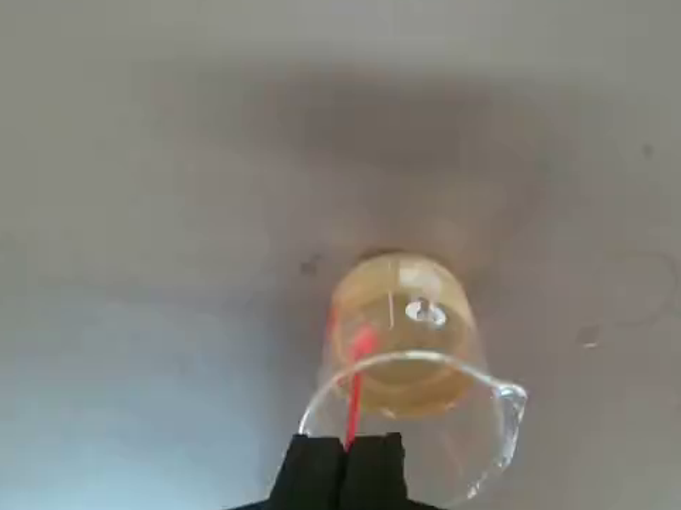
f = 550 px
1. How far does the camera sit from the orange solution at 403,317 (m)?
0.206 metres
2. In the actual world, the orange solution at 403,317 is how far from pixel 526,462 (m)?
0.169 metres
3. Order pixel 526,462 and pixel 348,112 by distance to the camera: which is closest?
pixel 348,112
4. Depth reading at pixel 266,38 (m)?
0.231 metres
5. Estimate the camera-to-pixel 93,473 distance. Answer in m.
0.340 metres
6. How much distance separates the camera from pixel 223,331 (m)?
0.290 metres
